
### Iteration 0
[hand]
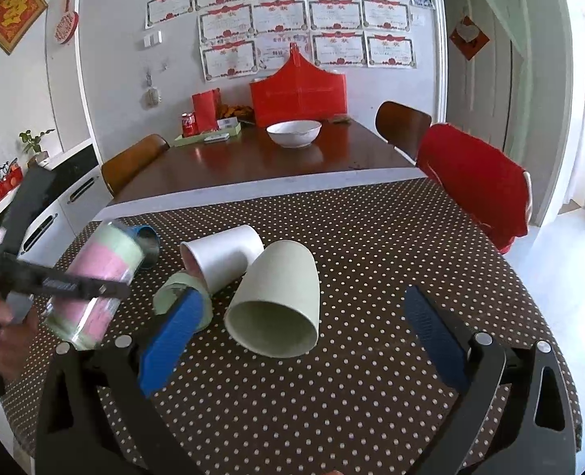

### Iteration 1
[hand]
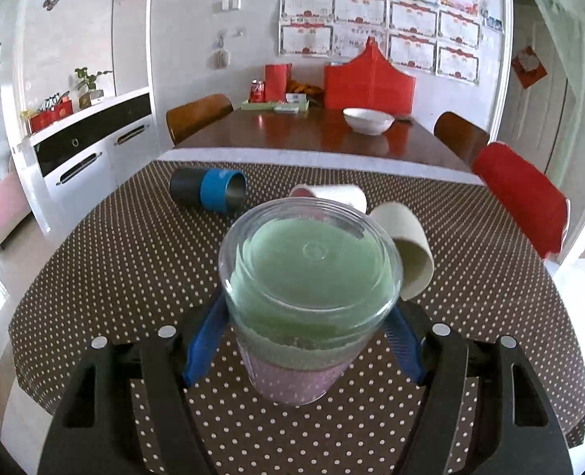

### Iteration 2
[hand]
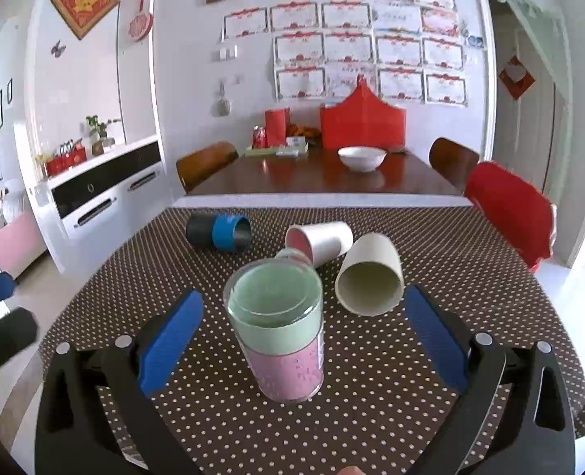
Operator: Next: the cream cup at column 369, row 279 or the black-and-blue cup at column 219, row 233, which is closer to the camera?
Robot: Should be the cream cup.
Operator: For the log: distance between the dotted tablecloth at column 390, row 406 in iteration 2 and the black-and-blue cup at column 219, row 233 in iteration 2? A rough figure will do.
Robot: They're about 36 centimetres apart.
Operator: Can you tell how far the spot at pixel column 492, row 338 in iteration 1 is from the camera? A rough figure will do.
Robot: 20 centimetres or so.
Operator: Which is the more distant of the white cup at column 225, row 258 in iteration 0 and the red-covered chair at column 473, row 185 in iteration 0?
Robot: Farther: the red-covered chair
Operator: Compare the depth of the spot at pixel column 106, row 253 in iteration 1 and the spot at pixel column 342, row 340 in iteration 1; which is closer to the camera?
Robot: It looks like the spot at pixel column 342, row 340 in iteration 1 is nearer.
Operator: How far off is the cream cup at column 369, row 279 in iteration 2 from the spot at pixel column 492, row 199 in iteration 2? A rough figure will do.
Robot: approx 60 centimetres
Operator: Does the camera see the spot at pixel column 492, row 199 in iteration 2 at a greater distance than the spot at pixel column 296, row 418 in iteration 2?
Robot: yes
